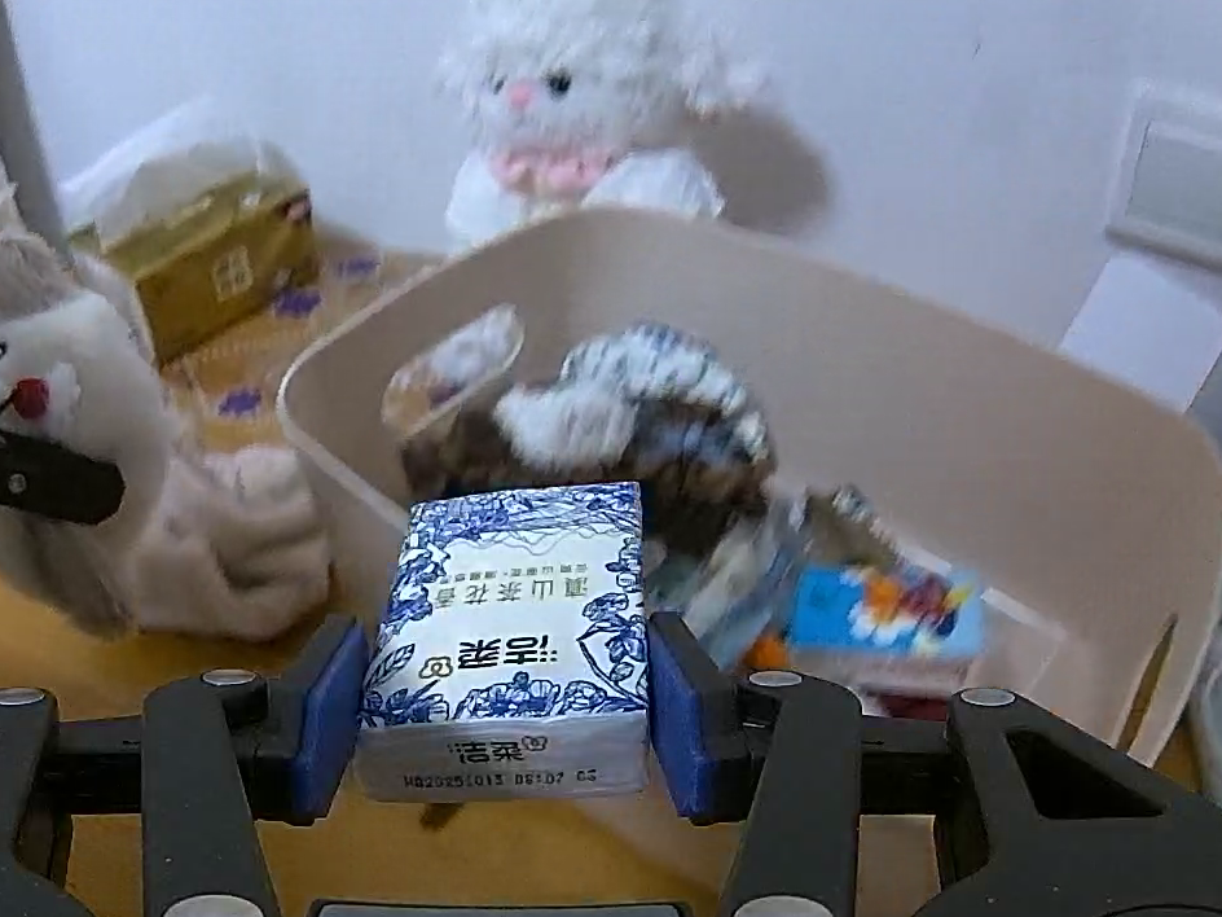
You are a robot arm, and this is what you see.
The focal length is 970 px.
Query: Determine whether the blue-and-white tissue pack is wider than 2 in. Write 1 for yes and 0 for no.
Result: 0
Query: quick check: the small colourful box or the pink cloth closer to cam?
Result: Closer: the small colourful box
